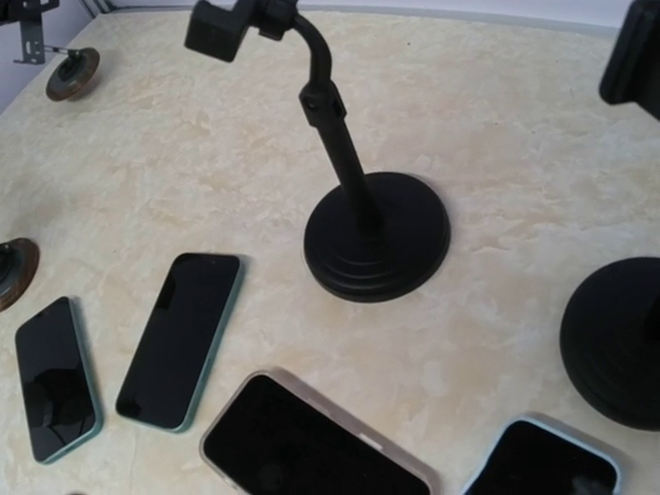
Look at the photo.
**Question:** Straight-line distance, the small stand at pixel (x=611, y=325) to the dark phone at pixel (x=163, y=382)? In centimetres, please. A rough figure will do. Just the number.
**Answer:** 31

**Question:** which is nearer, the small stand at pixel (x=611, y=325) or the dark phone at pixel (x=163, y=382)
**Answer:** small stand

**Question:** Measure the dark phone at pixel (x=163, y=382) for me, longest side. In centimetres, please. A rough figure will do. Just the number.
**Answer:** 14

